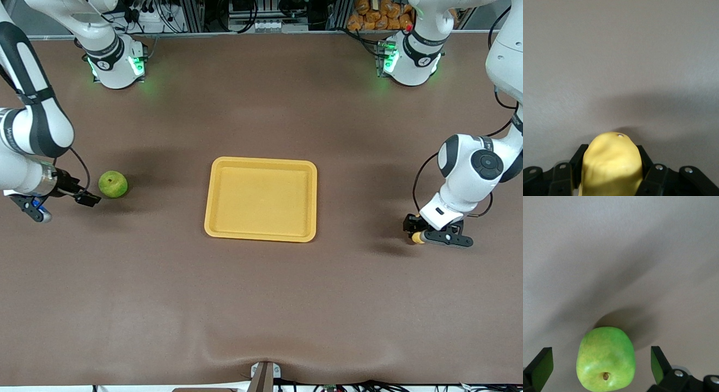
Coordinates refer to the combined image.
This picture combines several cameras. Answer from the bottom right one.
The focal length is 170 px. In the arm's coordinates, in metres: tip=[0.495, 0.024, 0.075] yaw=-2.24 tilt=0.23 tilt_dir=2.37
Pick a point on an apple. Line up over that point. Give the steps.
Apple: pixel (606, 359)
Where the gripper would land: (606, 312)
Offset right in the image ≈ 0.002 m
Offset up in the image ≈ -0.033 m
Image right, in the arm's axes = (cos(yaw), sin(yaw)) = (cos(-2.24), sin(-2.24)) = (-0.620, -0.784)
Image up, in the arm's axes = (-sin(yaw), cos(yaw)) = (0.784, -0.620)
Move = offset right × image right + offset up × image up = 0.002 × (-0.620, -0.784) + (-0.033) × (0.784, -0.620) = (-0.027, 0.019) m
New position = tip + move = (0.495, 0.024) + (-0.027, 0.019) = (0.468, 0.043) m
Length of the move = √((-0.027)² + 0.019²) = 0.033 m
Lined up to begin with (within 0.02 m)? 0.033 ≥ 0.02, so no
